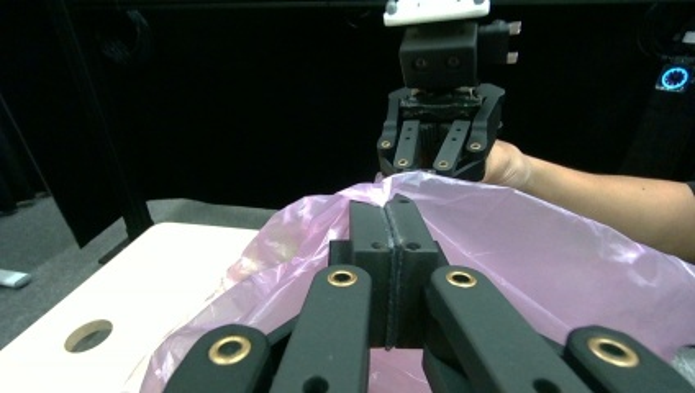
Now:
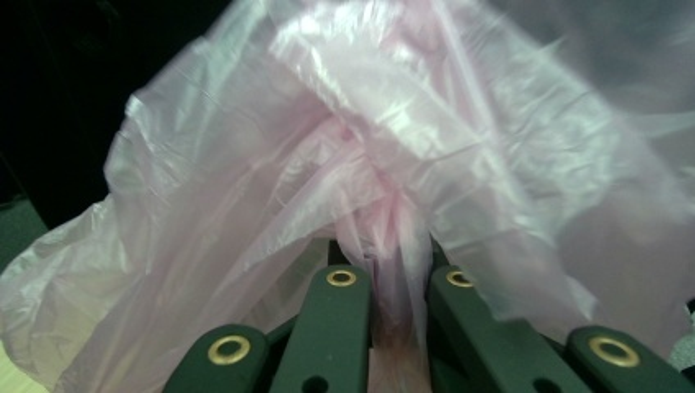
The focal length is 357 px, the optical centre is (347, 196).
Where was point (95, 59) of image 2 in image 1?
[122, 64]
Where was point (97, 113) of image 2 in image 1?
[120, 116]
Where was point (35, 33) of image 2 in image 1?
[68, 39]
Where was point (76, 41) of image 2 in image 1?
[105, 47]
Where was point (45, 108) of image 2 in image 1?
[72, 110]
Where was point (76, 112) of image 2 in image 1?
[101, 114]
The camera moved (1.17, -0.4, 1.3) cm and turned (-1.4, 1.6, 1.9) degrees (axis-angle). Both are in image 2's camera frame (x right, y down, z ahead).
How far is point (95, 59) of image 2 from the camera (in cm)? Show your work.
Same point in image 1: (122, 64)
Lens distortion: small
With the camera's turn undone = (122, 64) rotated by (1.4, -1.6, -1.9) degrees = (101, 59)
Shift in x = 101 − 95 = 6 px, too small to triangulate
Depth by eye ≈ 134.3 cm
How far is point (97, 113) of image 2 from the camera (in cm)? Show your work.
Same point in image 1: (120, 116)
Lens distortion: small
With the camera's turn undone = (120, 116) rotated by (1.4, -1.6, -1.9) degrees = (102, 113)
Shift in x = 102 − 97 = 5 px, too small to triangulate
Depth by eye ≈ 141.9 cm
